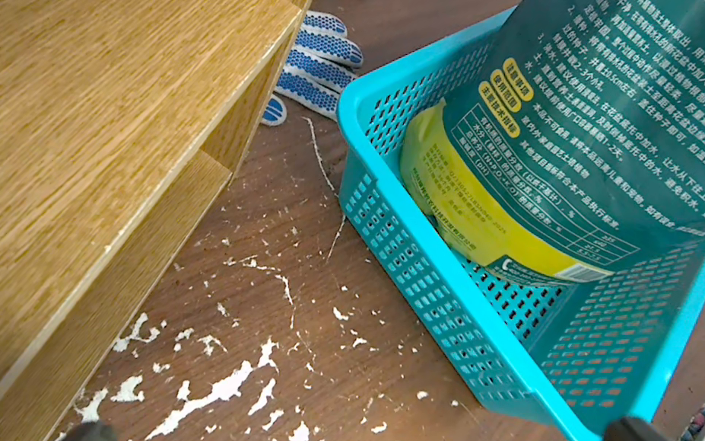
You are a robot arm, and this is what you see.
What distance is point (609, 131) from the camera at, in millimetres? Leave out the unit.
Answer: 315
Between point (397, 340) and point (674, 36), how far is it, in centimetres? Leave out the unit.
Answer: 25.8
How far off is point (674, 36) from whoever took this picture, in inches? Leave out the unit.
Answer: 11.2
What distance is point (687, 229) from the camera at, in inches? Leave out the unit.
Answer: 13.0
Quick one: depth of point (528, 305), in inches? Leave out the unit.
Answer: 17.9
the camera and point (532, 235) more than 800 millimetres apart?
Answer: No.
